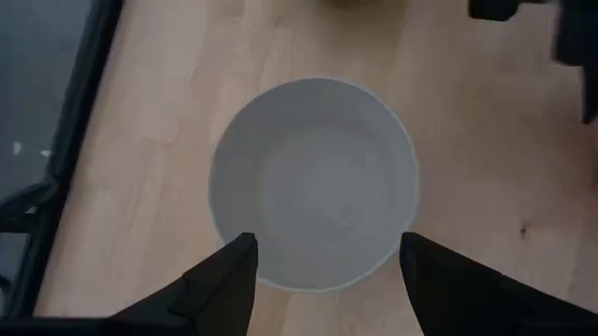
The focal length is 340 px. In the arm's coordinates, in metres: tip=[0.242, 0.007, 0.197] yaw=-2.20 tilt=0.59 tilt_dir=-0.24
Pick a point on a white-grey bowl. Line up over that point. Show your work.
White-grey bowl: pixel (315, 181)
Going straight down, the gripper lands at: (367, 253)
Offset right in the image ≈ -0.048 m
Offset up in the image ≈ 0.068 m
Image right, in the arm's axes = (cos(yaw), sin(yaw)) = (cos(-2.20), sin(-2.20)) = (-0.589, -0.808)
Image up, in the arm's axes = (-sin(yaw), cos(yaw)) = (0.808, -0.589)
Move = offset right · image right + offset up · image up = -0.048 · (-0.589, -0.808) + 0.068 · (0.808, -0.589) = (0.083, -0.001) m
New position = tip + move = (0.242, 0.007) + (0.083, -0.001) = (0.325, 0.006) m
Length of the move = √(0.083² + (-0.001)²) = 0.083 m
Lined up before moving (within 0.02 m)? 0.083 ≥ 0.02, so no
